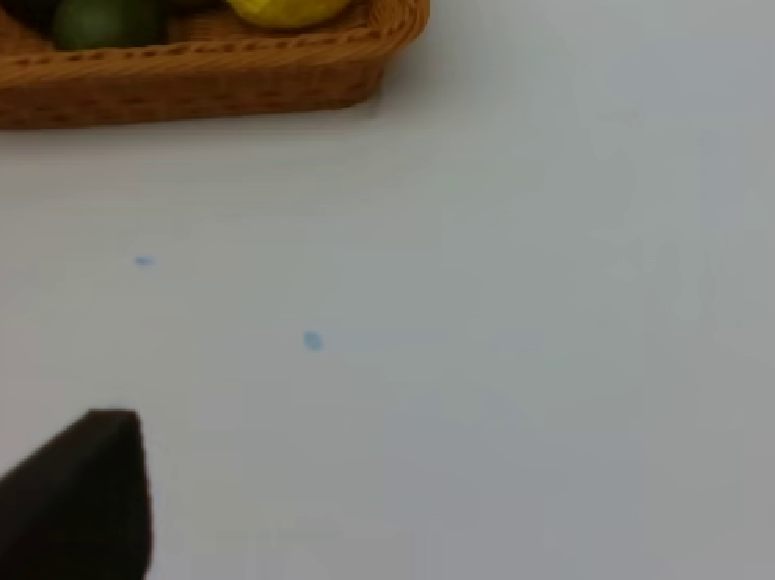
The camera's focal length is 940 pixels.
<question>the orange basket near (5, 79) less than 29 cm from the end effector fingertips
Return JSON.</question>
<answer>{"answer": false}</answer>
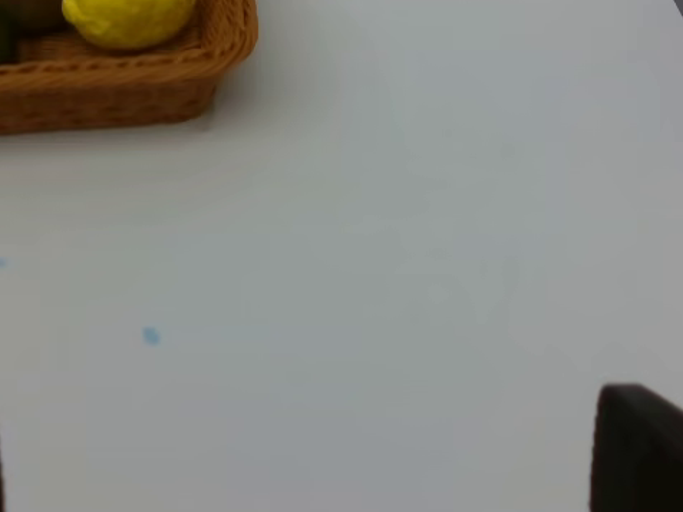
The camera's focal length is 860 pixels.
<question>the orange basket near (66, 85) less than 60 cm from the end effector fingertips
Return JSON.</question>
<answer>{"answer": true}</answer>
